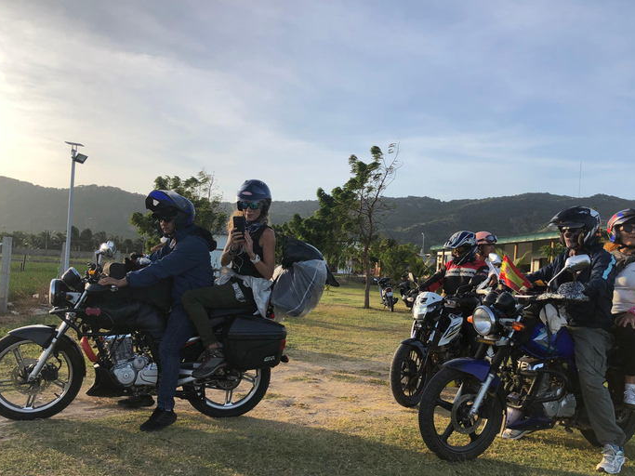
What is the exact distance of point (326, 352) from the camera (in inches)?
345

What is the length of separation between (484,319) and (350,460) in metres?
1.48

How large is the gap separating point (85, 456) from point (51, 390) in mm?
1059

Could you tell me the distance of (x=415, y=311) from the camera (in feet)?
18.1

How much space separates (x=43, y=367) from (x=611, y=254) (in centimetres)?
484

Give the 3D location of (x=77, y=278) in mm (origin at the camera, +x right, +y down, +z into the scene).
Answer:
(-2115, 357, 4280)

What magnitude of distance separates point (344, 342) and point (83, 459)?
23.5 ft

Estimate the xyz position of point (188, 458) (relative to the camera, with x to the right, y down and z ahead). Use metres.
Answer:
(-0.94, 1.61, 3.52)

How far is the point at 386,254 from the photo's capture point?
2782 cm

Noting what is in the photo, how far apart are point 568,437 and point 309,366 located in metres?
3.77

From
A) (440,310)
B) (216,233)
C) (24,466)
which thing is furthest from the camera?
(216,233)

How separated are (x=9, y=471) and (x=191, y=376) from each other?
58.4 inches

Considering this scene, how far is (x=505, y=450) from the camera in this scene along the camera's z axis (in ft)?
13.2

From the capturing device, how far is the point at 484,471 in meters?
3.57

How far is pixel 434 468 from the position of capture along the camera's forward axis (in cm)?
357

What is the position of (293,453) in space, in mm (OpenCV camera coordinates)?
(-186, 1656, 3727)

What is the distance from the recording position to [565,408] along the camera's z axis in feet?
12.8

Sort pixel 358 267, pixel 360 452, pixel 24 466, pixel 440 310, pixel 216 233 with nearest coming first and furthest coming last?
pixel 24 466 < pixel 360 452 < pixel 440 310 < pixel 216 233 < pixel 358 267

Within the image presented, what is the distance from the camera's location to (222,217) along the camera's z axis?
22.1 metres

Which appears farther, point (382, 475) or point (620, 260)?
point (620, 260)

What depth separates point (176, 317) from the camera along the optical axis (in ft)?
14.0

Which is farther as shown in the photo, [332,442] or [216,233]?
[216,233]
